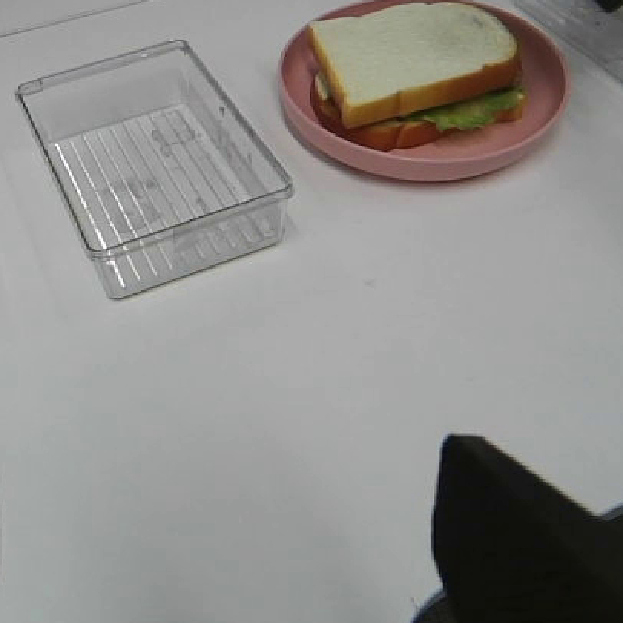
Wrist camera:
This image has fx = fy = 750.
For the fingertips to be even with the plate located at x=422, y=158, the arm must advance 39.9 cm.
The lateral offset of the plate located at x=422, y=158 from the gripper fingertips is 14.6 cm to the right.
